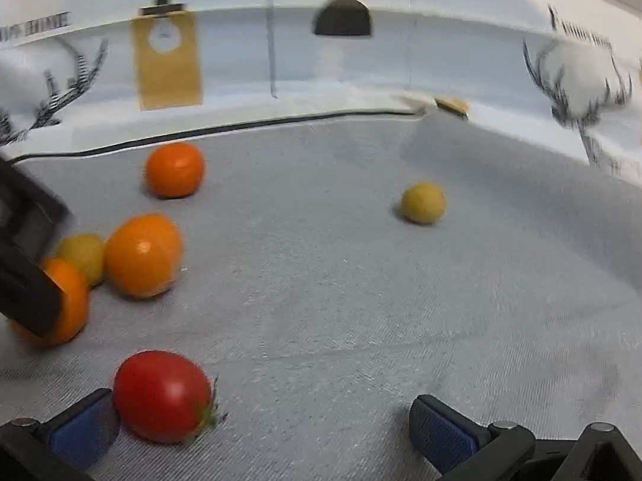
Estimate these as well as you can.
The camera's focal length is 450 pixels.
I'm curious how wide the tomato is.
34 mm
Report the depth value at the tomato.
134 mm
